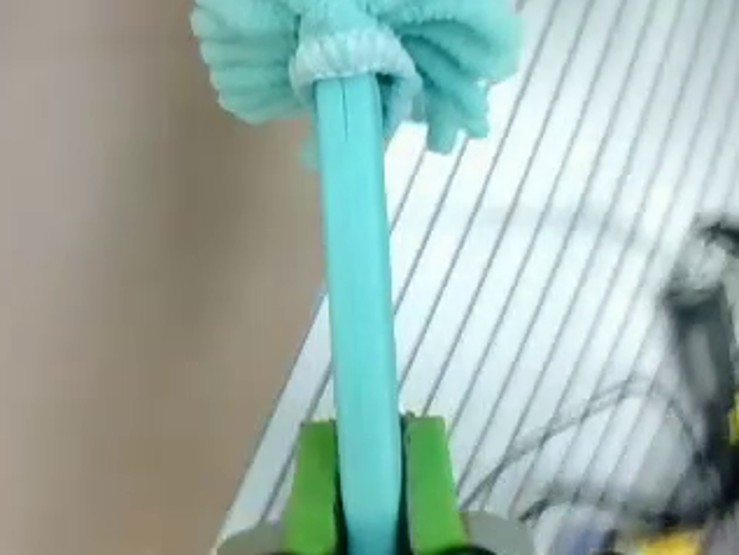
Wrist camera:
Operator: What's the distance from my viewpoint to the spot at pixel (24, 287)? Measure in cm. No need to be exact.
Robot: ~44 centimetres
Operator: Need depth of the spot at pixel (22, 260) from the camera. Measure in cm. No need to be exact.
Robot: ~43 centimetres
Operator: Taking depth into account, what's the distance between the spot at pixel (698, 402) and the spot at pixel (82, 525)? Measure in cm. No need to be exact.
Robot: ~56 centimetres
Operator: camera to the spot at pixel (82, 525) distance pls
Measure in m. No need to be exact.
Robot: ~0.46 metres
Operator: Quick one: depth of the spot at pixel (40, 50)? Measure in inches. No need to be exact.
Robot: ~17 inches
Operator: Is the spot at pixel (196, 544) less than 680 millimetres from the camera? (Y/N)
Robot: Y
